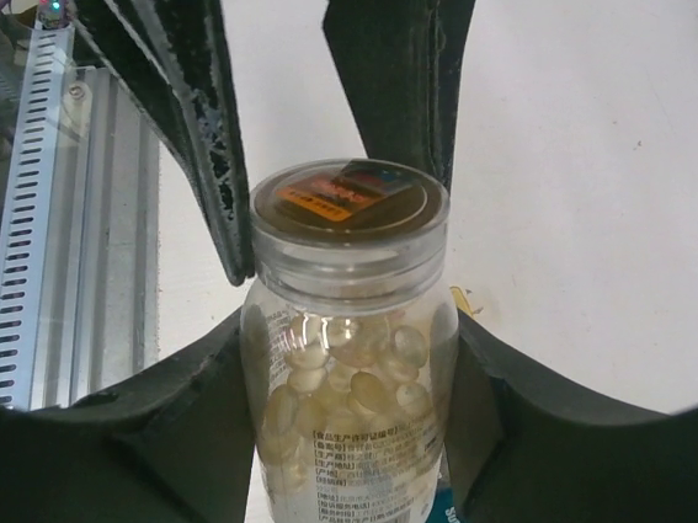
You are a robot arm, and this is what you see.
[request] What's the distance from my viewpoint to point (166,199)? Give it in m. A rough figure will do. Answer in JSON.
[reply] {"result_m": 0.39}
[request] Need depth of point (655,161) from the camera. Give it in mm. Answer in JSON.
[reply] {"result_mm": 397}
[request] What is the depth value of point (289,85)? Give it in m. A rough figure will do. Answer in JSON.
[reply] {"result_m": 0.43}
